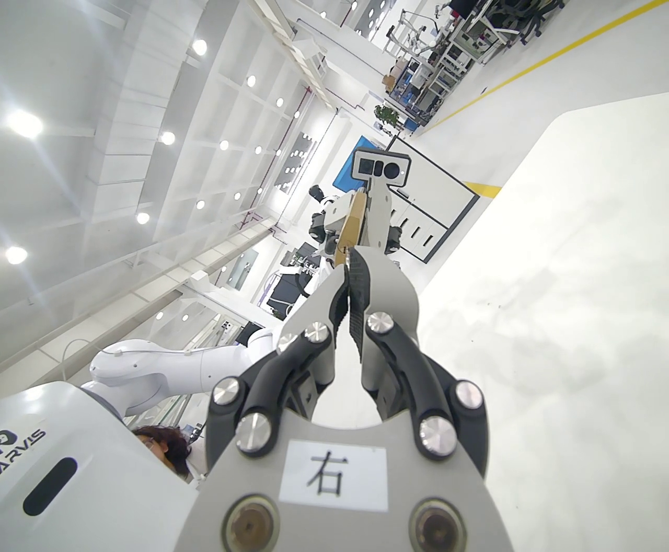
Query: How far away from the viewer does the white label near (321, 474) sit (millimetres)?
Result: 50mm or so.
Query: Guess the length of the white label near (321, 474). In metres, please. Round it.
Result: 0.02m end to end.
